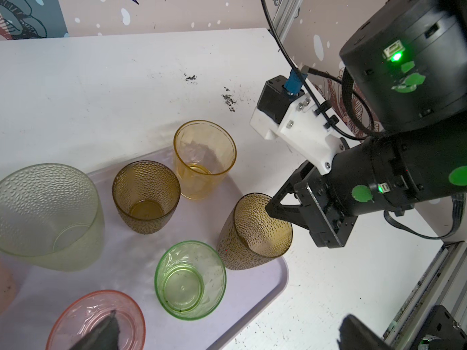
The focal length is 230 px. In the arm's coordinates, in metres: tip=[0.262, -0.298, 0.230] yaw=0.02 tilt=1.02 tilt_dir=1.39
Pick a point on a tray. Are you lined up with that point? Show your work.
Tray: pixel (130, 254)
Where the gripper would land if lowered vertically: (170, 335)
Offset right in the picture ~ -0.061 m
Offset up in the picture ~ 0.086 m
Picture right, in the arm's axes = (cos(yaw), sin(yaw)) = (cos(0.02), sin(0.02)) = (1.000, 0.020)
Picture up, in the arm's axes = (-sin(yaw), cos(yaw)) = (-0.020, 1.000)
Move = offset right * picture right + offset up * picture up = -0.061 * (1.000, 0.020) + 0.086 * (-0.020, 1.000) = (-0.063, 0.085) m
Target = tip + move = (0.262, -0.298) + (-0.063, 0.085) = (0.199, -0.213) m
Length of the move = sqrt((-0.063)**2 + 0.085**2) = 0.106 m
Lined up (within 0.02 m)? 0.106 >= 0.02, so no
